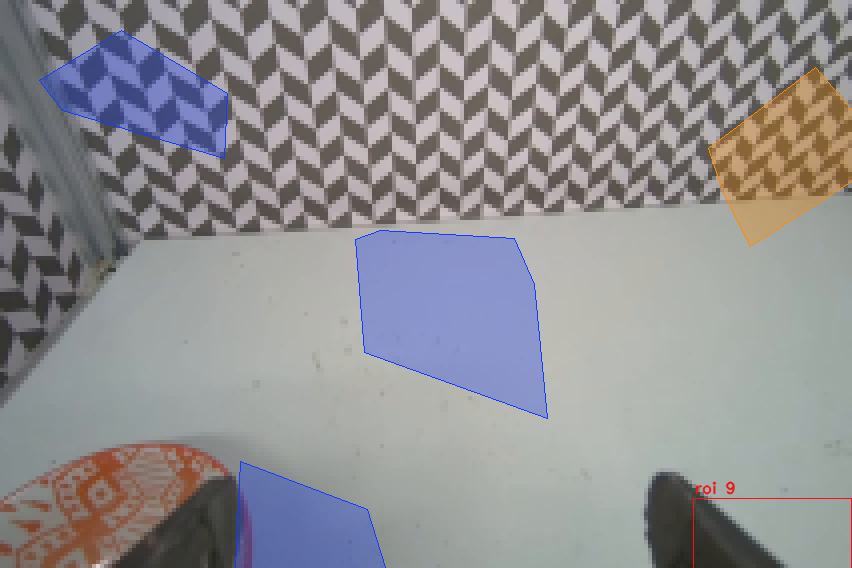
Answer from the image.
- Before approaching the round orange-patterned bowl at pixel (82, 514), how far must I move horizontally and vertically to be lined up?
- 16.5 centimeters left, 11.9 centimeters down
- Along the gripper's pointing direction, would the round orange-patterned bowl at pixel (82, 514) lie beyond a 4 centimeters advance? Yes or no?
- Yes
